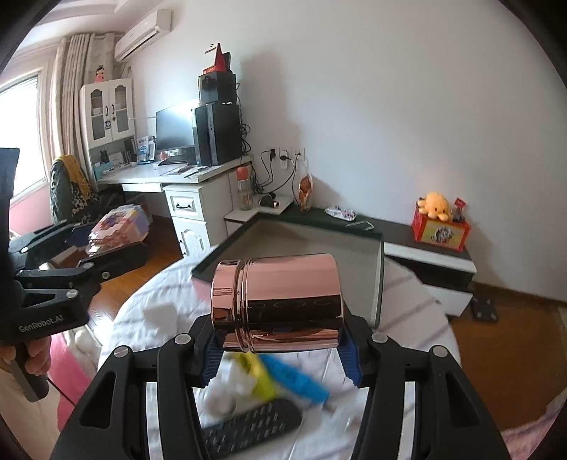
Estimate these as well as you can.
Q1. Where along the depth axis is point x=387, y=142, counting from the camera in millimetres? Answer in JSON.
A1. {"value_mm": 1006}

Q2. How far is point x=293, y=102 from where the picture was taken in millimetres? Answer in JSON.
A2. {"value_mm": 1098}

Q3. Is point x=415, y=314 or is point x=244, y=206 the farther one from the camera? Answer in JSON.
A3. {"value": "point x=244, y=206"}

